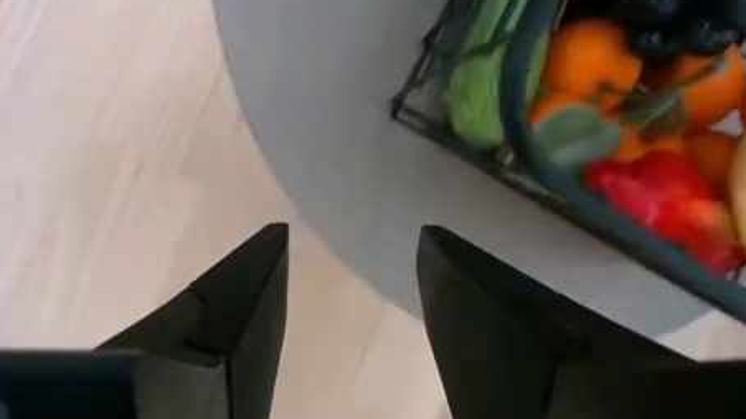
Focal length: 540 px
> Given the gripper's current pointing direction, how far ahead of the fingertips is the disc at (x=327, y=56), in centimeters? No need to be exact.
13 cm
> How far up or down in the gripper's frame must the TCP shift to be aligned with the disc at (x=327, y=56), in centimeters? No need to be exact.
up 2 cm
